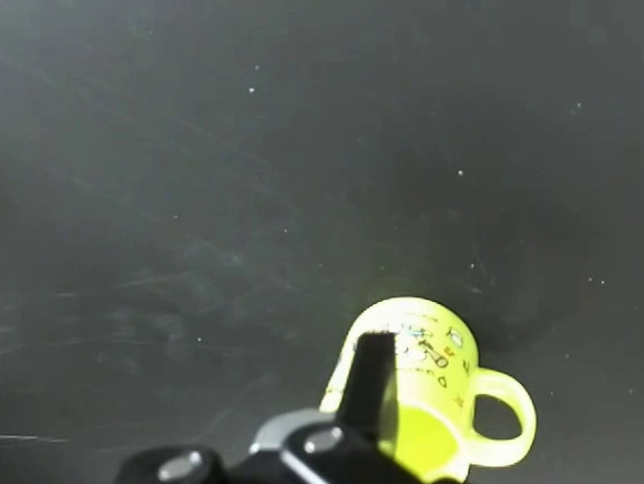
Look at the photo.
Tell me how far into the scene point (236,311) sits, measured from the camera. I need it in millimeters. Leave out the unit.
528
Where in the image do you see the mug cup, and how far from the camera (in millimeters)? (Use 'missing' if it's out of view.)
(436,356), 444 mm
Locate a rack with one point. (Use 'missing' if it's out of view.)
missing
